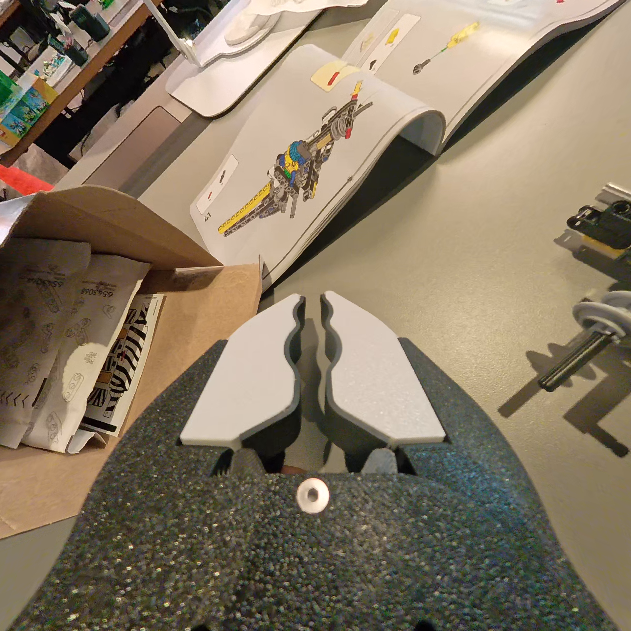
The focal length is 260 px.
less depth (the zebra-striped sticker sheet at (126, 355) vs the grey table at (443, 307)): the grey table
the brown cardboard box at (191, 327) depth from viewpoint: 19.3 cm
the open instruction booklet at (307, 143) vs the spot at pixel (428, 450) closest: the spot at pixel (428, 450)
